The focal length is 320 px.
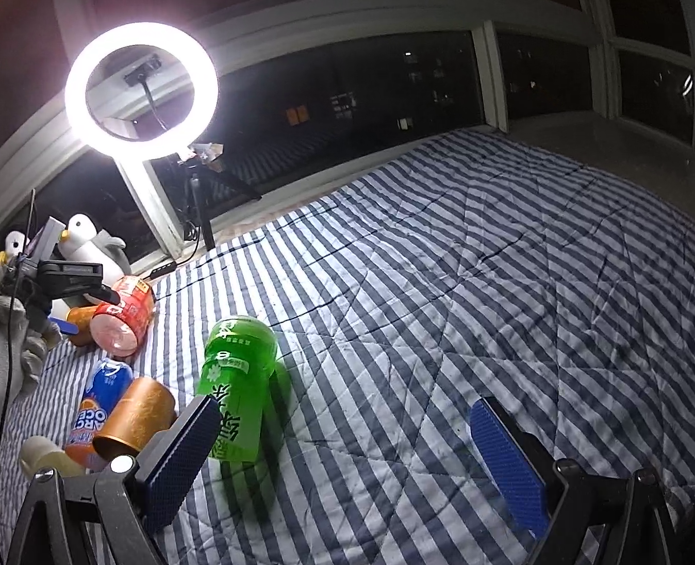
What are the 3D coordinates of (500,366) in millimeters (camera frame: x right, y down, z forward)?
(126, 67, 234)

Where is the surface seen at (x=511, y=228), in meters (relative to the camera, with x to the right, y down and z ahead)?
(0.205, -0.070, 0.360)

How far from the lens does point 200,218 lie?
1.721 feet

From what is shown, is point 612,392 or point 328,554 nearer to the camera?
point 328,554

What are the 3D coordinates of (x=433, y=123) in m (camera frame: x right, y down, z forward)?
(0.224, -0.422, 0.744)

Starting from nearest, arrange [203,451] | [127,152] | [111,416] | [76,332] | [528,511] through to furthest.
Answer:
[528,511], [203,451], [111,416], [76,332], [127,152]

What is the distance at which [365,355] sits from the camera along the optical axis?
28.3 centimetres

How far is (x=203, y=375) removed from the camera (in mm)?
235

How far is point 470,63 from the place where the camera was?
676 mm

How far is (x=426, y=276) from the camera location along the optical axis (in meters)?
0.343

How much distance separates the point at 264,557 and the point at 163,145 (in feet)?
1.863

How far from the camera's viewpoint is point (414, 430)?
214mm

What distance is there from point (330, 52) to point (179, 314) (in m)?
0.600

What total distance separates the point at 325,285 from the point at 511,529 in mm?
312

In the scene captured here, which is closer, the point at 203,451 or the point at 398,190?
the point at 203,451

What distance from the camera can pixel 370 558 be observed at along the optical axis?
0.146 meters

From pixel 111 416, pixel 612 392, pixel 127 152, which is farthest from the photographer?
pixel 127 152

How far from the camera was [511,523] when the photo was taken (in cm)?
13.9

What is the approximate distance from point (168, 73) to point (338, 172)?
1.407ft

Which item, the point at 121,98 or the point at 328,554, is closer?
the point at 328,554

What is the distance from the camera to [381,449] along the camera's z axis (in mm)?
210

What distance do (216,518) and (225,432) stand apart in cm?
8.2

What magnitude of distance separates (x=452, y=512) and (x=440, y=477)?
1.10 inches
